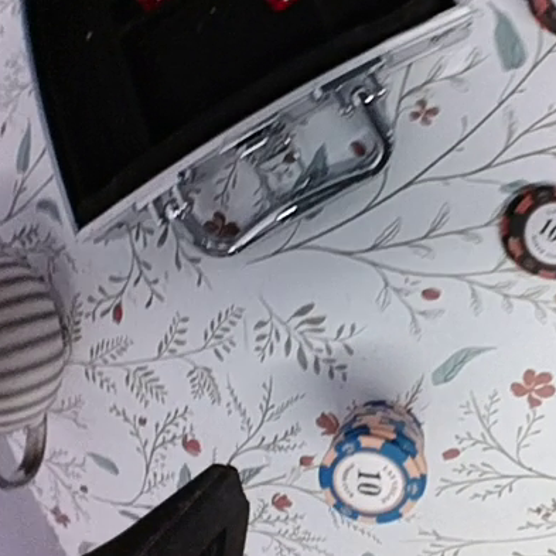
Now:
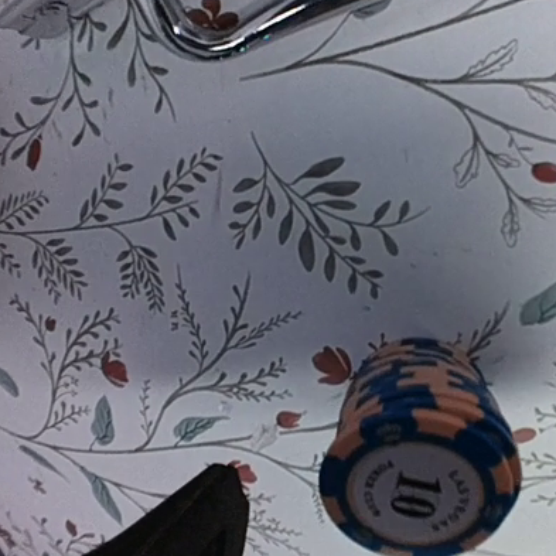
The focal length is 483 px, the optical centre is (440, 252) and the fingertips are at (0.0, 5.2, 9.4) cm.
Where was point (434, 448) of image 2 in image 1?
[372, 455]
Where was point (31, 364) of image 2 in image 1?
[128, 450]
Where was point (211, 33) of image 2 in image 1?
[224, 240]
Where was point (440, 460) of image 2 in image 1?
[377, 461]
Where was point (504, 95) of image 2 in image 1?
[398, 253]
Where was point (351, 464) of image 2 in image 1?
[333, 468]
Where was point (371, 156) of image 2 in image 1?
[329, 300]
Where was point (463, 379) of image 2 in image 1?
[390, 420]
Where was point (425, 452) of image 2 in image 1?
[368, 457]
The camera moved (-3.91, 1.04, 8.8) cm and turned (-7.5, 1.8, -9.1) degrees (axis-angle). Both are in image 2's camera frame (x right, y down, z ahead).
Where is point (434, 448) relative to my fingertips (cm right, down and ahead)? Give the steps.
Same point in image 1: (372, 455)
Lens distortion: too large to triangulate
Depth by eye ≈ 8.6 cm
Right of the camera ≈ -0.1 cm
Down from the camera ≈ 3.7 cm
Offset = (right, down, depth) − fingertips = (-0.1, 3.7, 8.6) − (0.0, 5.2, 9.4) = (-0.1, -1.5, -0.8) cm
Would the fingertips close on that exact spot? maybe
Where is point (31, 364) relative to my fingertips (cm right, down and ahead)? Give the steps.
Same point in image 1: (128, 450)
Lens distortion: too large to triangulate
Depth by eye ≈ 13.8 cm
Right of the camera ≈ -15.9 cm
Down from the camera ≈ 4.4 cm
Offset = (right, down, depth) − fingertips = (-15.9, 4.4, 13.8) − (0.0, 5.2, 9.4) = (-15.9, -0.8, 4.4) cm
Would the fingertips close on that exact spot? no
